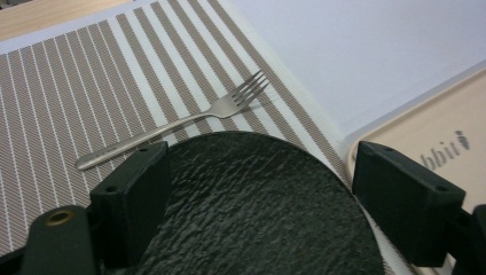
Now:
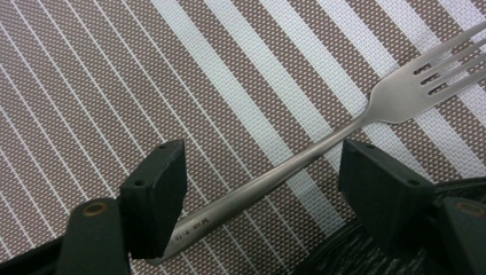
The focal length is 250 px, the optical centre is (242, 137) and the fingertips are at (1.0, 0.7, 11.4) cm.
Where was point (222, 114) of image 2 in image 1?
[139, 99]
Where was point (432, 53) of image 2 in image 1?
[240, 86]
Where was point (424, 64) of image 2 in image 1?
[236, 92]
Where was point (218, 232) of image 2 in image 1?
[120, 157]
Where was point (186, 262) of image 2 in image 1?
[97, 172]
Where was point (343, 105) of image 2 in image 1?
[198, 106]
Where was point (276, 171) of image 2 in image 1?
[158, 131]
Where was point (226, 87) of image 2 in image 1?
[143, 88]
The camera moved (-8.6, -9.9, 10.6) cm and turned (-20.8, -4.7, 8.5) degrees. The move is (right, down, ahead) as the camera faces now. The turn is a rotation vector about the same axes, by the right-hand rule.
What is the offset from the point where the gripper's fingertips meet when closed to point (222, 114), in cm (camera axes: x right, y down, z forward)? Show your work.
Same point in image 1: (139, 99)
Lens distortion: small
Without the rotation = (139, 99) rotated by (20.8, 4.7, -8.5) degrees = (140, 16)
Disparity in y = 16 - 114 = -98 px
Pixels from centre = 16 - 137 = -121 px
Depth = (focal length × move down - pixels from centre × move ahead) / disparity = (250 × (-9.9) - (-121) × 10.6) / (-98) = (-2475 - (-1282.6)) / (-98) = -1192.4 / (-98) = 12.2 cm
Right of the camera = (x - centre x) × depth / focal length = (222 - 242) × 12.2 / 250 = -1.0 cm
Down from the camera = (y - centre y) × depth / focal length = (114 - 137) × 12.2 / 250 = -1.1 cm
From the fingertips = (right, down, depth) - fingertips = (-1.0, -1.1, 12.2) - (1.0, 0.7, 11.4) = (-2.0, -1.8, 0.8) cm
Is that point where the fingertips would close? maybe
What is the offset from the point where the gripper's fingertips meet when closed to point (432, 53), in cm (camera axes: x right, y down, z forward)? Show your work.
Same point in image 1: (240, 86)
Lens distortion: small
Without the rotation = (240, 86) rotated by (20.8, 4.7, -8.5) degrees = (246, -22)
Disparity in x = 246 - 432 = -186 px
Pixels from centre = 246 - 242 = 4 px
Depth = (focal length × move right - pixels from centre × move ahead) / disparity = (250 × (-8.6) - 4 × 10.6) / (-186) = (-2150 - 42.4) / (-186) = -2192.4 / (-186) = 11.8 cm
Right of the camera = (x - centre x) × depth / focal length = (432 - 242) × 11.8 / 250 = 9.0 cm
Down from the camera = (y - centre y) × depth / focal length = (53 - 137) × 11.8 / 250 = -4.0 cm
From the fingertips = (right, down, depth) - fingertips = (9.0, -4.0, 11.8) - (1.0, 0.7, 11.4) = (8.0, -4.7, 0.4) cm
Is that point where the fingertips would close? no
